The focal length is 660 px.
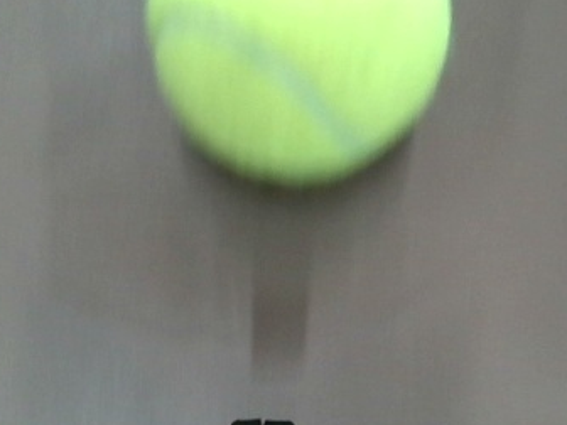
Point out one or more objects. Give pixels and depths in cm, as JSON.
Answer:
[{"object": "ball", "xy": [301, 10], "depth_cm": 12.6}]

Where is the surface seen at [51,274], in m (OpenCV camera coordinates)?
(-0.060, 0.016, 0.171)

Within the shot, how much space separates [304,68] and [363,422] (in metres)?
0.106

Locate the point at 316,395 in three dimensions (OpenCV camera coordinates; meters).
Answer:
(0.009, 0.051, 0.183)

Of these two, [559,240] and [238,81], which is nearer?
[238,81]

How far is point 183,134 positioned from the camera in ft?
0.560

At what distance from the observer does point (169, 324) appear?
0.176 m

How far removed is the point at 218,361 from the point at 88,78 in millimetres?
82

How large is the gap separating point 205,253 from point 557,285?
101 mm

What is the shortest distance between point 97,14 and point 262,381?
106mm

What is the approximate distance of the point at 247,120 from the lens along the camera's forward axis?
5.40 inches

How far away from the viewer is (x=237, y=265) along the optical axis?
17.6 cm

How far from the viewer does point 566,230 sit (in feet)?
0.607

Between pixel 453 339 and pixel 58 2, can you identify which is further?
pixel 453 339

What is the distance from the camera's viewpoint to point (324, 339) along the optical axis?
181mm

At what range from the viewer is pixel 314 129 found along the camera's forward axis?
0.451ft

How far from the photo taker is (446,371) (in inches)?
7.32
